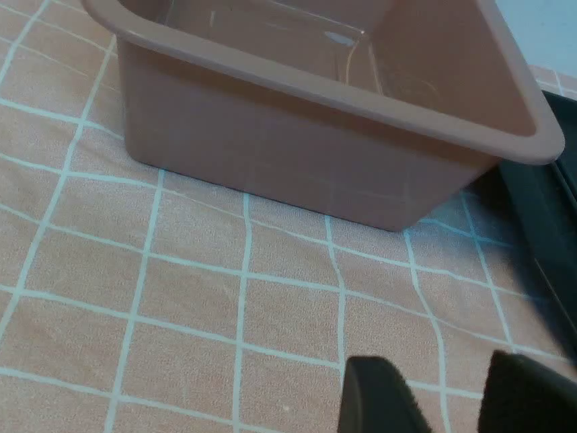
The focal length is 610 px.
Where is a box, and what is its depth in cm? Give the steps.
Pixel: (309, 135)
Opposite edges: (124, 115), (553, 115)
Size in pixels = 553 - 124 = 429 px
Actual size ~ 21.4 cm
Depth = focal length * actual size / size in pixels = 610 * 21.4 / 429 = 30.4 cm
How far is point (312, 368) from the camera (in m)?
0.279
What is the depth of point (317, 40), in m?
0.508
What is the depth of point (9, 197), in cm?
28.8
